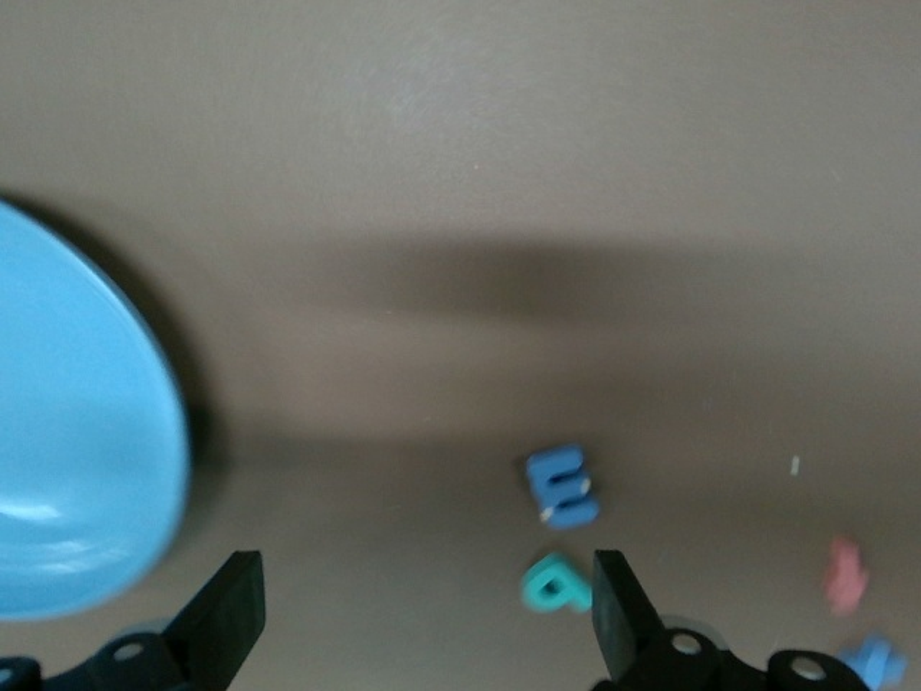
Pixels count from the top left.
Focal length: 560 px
Q: Hand frame: the blue plate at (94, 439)'s up/down offset from the tool axis? (Unit: centimeters)
A: 1.5 up
Q: In which lateral direction, left or right, does the blue plate sit relative to the gripper?
A: left
Q: If the end effector travels 6.1 cm straight along where it's pointed, does it stop short of the blue plate? (yes/no)
A: yes
